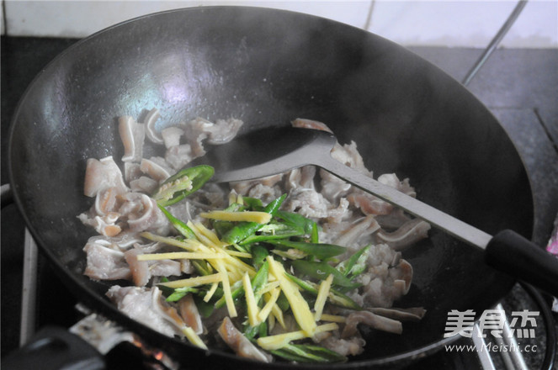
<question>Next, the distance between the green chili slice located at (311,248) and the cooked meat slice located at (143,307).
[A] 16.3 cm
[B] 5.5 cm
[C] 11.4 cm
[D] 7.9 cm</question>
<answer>[C] 11.4 cm</answer>
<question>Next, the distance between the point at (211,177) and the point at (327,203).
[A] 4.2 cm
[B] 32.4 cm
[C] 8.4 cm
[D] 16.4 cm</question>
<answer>[C] 8.4 cm</answer>
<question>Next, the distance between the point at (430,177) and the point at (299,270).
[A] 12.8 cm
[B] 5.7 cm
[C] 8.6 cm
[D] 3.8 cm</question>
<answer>[A] 12.8 cm</answer>
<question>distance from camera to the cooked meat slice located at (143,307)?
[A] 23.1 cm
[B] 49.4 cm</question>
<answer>[B] 49.4 cm</answer>
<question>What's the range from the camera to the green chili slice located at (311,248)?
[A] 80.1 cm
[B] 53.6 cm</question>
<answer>[B] 53.6 cm</answer>
